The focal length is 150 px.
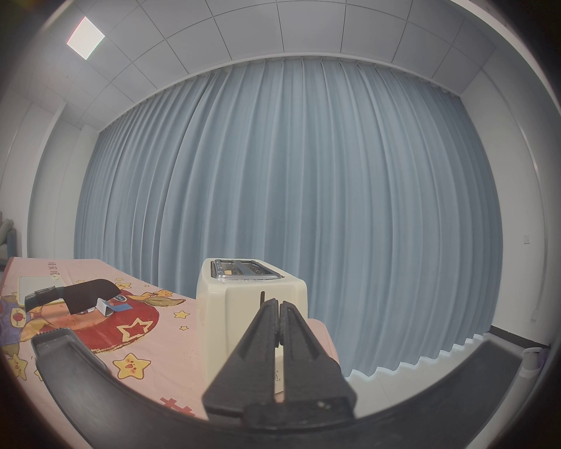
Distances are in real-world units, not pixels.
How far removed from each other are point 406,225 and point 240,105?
1486mm

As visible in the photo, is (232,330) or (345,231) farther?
(345,231)

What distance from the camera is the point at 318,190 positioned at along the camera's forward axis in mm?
821

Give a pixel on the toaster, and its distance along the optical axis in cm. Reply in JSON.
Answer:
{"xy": [244, 303], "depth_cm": 13.7}

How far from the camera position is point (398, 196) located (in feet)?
2.69

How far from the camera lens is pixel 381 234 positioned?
32.13 inches

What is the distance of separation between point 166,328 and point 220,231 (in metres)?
0.67

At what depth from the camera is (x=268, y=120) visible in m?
0.95

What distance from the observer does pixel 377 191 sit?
84.1 cm

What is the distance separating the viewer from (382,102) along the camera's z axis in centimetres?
89.2

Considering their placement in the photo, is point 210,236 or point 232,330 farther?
point 210,236

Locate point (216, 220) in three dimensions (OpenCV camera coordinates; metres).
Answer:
(-0.390, -0.025, 0.876)

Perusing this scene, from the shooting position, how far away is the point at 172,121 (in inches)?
42.82

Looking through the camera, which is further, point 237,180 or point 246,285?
point 237,180

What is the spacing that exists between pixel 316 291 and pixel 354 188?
653 millimetres

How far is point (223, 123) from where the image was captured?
1.02 meters

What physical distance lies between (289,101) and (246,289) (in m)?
1.27

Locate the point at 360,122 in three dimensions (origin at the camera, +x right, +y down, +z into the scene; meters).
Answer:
(0.563, -0.722, 0.871)
